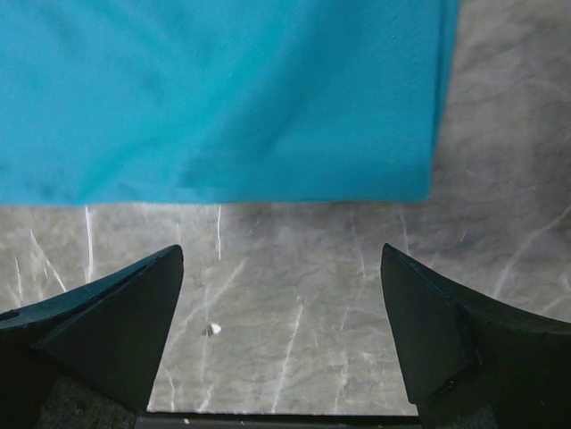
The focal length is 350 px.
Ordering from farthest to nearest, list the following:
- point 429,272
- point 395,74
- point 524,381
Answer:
point 395,74, point 429,272, point 524,381

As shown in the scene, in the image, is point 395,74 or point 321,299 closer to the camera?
point 395,74

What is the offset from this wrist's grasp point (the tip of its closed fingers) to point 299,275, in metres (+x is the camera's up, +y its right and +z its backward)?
(-0.014, 0.009, -0.035)

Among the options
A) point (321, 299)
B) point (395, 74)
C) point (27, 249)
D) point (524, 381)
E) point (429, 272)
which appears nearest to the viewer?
point (524, 381)

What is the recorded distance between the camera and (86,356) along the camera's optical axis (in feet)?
0.27

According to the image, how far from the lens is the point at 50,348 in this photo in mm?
69

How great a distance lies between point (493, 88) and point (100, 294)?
15.3 cm

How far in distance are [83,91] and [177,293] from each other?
0.10m

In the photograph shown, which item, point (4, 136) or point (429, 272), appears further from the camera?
point (4, 136)

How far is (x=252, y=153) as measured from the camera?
0.517 feet

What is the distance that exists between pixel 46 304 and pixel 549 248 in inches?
7.48

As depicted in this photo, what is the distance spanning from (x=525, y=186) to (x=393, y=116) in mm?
64

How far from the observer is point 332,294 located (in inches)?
7.29

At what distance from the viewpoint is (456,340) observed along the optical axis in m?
0.08

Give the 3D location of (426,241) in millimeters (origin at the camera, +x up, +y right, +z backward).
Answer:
(-14, 63, -165)

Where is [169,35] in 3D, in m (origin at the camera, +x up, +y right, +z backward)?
(0.074, -0.052, -0.146)

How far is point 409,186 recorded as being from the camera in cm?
15.5

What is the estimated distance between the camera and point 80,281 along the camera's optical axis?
21.2 centimetres

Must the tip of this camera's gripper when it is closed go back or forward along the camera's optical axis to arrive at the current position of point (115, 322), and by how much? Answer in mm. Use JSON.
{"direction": "back", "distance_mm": 55}

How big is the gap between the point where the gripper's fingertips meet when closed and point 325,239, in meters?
0.03

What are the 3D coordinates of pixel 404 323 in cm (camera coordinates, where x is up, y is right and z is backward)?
(-3.7, 3.8, -11.7)

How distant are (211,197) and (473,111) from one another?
0.395 feet

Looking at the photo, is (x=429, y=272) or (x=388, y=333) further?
(x=388, y=333)

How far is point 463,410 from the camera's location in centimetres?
7.8

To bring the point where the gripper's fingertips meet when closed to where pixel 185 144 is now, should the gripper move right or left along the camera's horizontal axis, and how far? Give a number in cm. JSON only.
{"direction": "left", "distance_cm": 4.4}

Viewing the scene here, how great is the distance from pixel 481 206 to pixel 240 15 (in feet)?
0.43

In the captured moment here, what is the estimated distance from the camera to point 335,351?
20.0 cm
